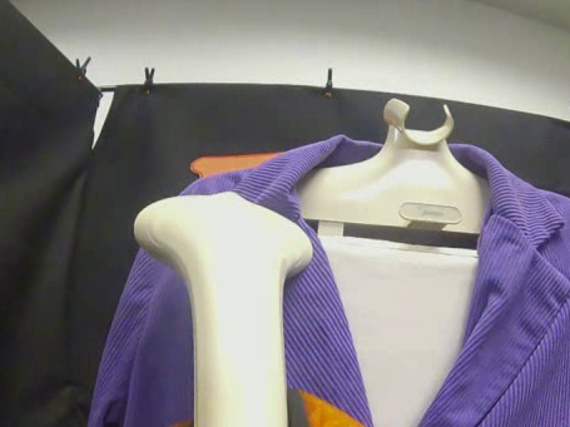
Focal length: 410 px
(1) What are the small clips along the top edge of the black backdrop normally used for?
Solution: They are normally used to hold fabric or other things in place.
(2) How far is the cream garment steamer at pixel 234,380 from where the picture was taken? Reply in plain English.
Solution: It's 112mm away.
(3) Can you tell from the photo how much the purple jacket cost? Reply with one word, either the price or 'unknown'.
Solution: Unknown
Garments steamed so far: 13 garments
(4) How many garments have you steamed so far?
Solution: 13 garments so far
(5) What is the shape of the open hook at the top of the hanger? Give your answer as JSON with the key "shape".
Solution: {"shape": "C-shaped"}
